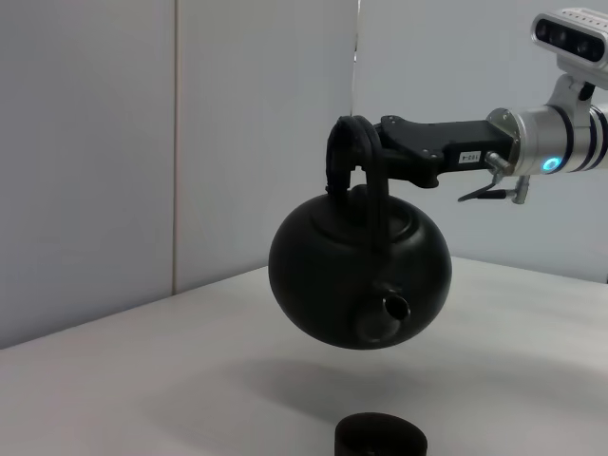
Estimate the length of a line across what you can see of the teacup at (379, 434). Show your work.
True size ≈ 5.1 cm
Opposite edges: (334, 434), (423, 434)
Size in pixels = 423 - 334 = 89 px
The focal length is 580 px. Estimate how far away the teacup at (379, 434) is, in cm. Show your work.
Distance from the camera = focal length · true size / size in pixels = 580 · 5.1 / 89 = 33.2 cm
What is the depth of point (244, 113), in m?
0.701
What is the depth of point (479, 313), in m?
0.632
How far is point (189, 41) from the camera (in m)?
0.605
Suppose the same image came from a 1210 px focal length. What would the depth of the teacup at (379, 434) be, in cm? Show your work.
Distance from the camera = focal length · true size / size in pixels = 1210 · 5.1 / 89 = 69.3 cm
